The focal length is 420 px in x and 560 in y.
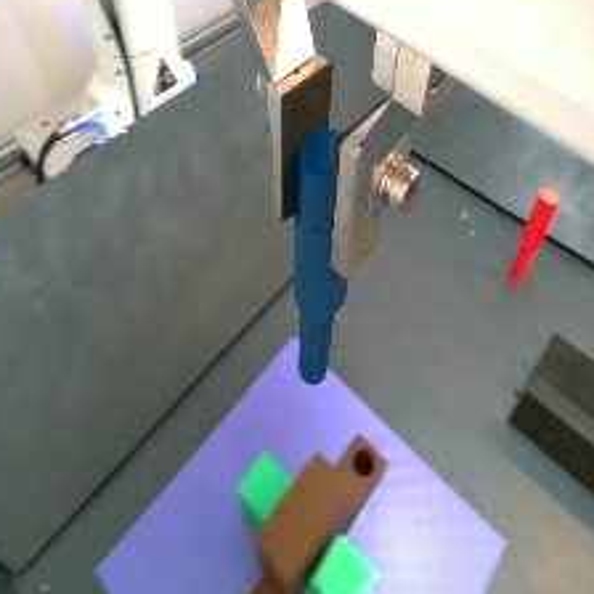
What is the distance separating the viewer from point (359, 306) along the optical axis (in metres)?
0.516

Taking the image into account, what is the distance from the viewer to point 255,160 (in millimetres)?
507

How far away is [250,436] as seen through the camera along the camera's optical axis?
37.4 cm

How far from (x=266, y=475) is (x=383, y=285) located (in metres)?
0.291

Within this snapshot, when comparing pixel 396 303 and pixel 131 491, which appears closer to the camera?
pixel 131 491

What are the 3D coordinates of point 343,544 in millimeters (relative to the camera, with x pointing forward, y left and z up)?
(274, -31, -124)

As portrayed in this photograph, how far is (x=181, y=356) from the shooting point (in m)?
0.448

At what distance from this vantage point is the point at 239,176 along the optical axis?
1.621 feet

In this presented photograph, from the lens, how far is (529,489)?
1.310 ft

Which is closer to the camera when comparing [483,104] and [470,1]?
[470,1]

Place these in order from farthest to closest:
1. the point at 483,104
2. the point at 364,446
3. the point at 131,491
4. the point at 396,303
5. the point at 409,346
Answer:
the point at 483,104 → the point at 396,303 → the point at 409,346 → the point at 131,491 → the point at 364,446

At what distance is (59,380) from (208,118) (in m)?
0.259

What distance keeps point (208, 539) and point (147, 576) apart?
4.9 centimetres

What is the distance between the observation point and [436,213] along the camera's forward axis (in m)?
0.599

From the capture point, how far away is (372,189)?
4.59 inches

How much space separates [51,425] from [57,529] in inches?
2.85

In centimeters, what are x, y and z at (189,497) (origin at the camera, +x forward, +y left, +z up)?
(34.6, 9.0, -12.6)

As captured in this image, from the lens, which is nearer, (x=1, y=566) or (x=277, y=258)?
(x=1, y=566)

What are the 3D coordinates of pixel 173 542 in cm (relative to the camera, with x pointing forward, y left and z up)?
(32.8, 9.9, -14.7)

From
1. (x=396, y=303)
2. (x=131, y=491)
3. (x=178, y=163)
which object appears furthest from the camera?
(x=396, y=303)

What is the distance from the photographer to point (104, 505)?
0.397 meters

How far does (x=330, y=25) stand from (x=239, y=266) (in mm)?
292

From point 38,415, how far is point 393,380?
35.5 centimetres
